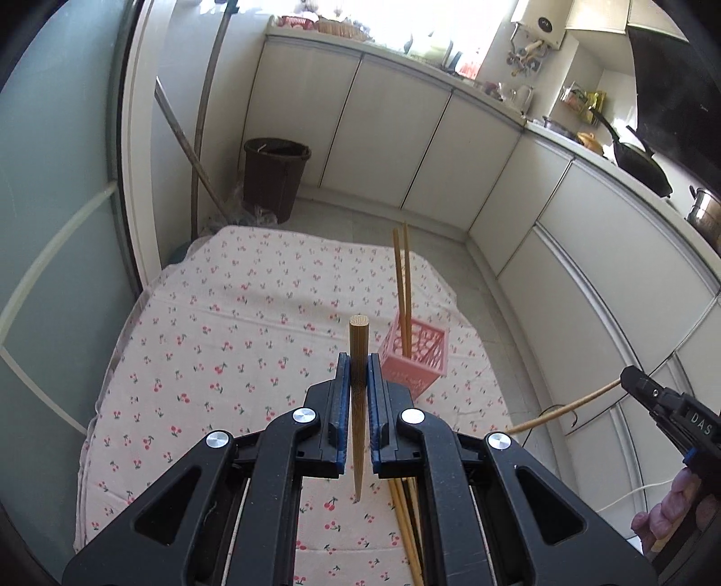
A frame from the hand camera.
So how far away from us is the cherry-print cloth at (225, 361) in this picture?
33.3 centimetres
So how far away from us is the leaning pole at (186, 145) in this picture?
40.3 centimetres
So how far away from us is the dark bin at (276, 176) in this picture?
87.4 centimetres
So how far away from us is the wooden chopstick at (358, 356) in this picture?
11.4 centimetres
